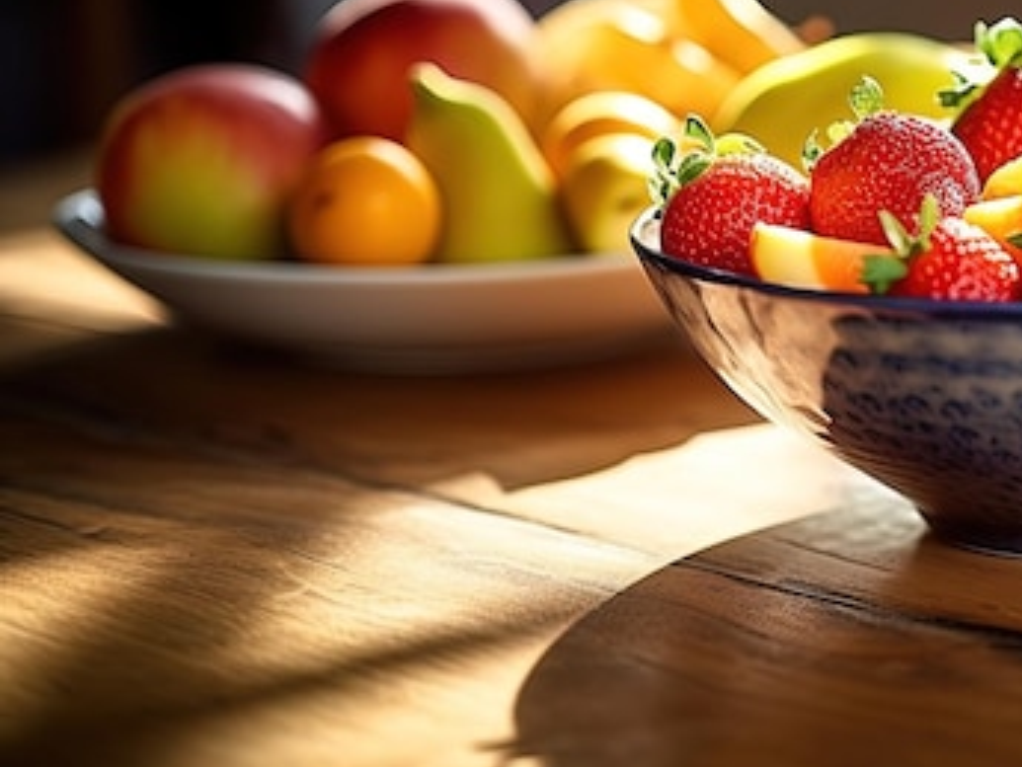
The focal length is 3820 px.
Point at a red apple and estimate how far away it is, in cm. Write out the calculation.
Position in the image: (208, 161)
Endpoints: (105, 208), (318, 105)
Span in the image = √((318 - 105)² + (208 - 105)²) = 237 px
Real span ≈ 7.5 cm
Depth = focal length × real span / span in the image = 3820 × 7.5 / 237 = 120.9 cm
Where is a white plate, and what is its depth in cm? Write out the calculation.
Position in the image: (392, 303)
Endpoints: (54, 220), (665, 327)
Span in the image = √((665 - 54)² + (327 - 220)²) = 620 px
Real span ≈ 18.8 cm
Depth = focal length × real span / span in the image = 3820 × 18.8 / 620 = 115.8 cm
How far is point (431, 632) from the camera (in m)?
0.943
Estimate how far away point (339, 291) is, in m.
1.146
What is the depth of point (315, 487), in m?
1.057
